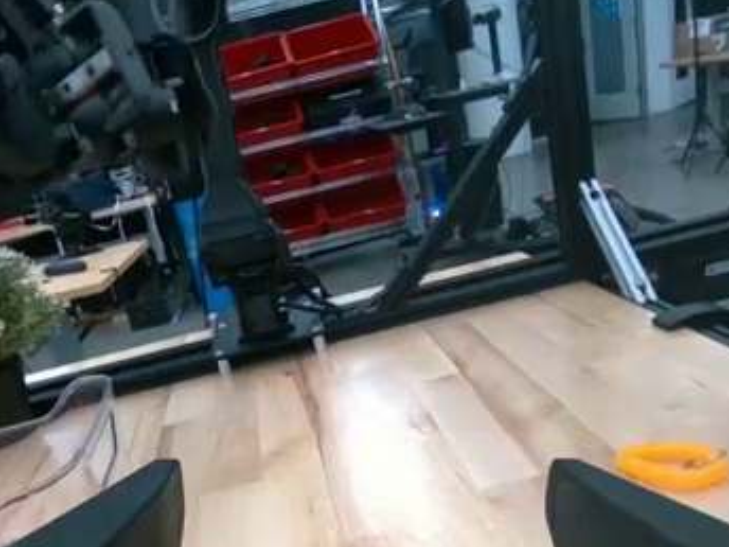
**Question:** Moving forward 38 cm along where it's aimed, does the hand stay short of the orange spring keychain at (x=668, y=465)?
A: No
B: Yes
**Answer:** A

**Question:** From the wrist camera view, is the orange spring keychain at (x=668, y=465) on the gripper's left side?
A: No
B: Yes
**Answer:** A

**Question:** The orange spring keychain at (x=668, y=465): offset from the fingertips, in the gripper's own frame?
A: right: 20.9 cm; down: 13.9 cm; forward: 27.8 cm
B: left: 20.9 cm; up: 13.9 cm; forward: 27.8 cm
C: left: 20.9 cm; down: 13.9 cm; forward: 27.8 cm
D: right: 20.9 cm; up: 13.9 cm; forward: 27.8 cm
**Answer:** A

